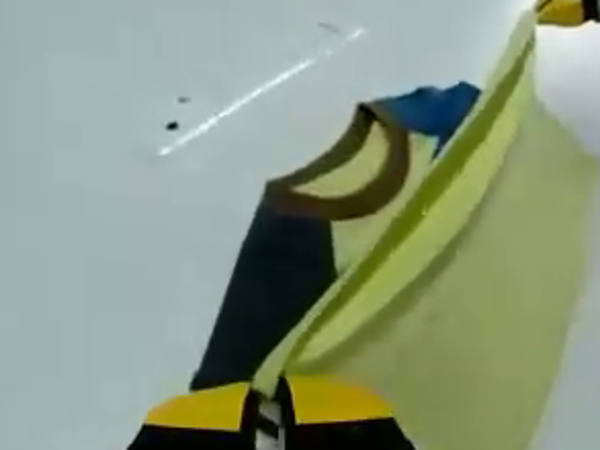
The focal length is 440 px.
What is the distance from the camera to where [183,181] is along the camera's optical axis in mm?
294

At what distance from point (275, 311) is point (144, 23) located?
35.0cm

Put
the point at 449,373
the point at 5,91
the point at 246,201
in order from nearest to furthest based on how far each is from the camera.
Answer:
the point at 449,373, the point at 246,201, the point at 5,91

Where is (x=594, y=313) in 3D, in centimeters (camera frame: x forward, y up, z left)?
(27.0, -7.3, -22.4)

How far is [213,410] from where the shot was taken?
0.090 metres

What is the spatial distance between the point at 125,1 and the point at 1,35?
0.524 feet

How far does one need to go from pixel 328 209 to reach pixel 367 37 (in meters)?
0.251

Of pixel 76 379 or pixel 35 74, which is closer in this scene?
pixel 76 379

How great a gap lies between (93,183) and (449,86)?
1.084ft

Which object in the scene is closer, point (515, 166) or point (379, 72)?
point (515, 166)

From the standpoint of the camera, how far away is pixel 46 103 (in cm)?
32.2

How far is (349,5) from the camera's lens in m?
0.484

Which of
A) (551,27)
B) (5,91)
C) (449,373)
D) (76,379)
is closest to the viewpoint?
(76,379)

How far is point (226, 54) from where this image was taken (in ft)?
1.274

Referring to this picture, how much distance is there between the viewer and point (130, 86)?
1.133ft

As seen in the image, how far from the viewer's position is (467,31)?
492mm

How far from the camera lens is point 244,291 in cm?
24.9

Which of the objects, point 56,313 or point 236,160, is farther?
point 236,160

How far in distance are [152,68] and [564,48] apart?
1.875 ft

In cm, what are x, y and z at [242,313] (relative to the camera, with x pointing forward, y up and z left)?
(24.0, -5.0, 3.2)

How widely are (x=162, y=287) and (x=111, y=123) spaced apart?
15.3cm

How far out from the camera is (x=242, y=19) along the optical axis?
43.2cm

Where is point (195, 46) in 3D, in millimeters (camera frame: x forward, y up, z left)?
(393, 175, 102)
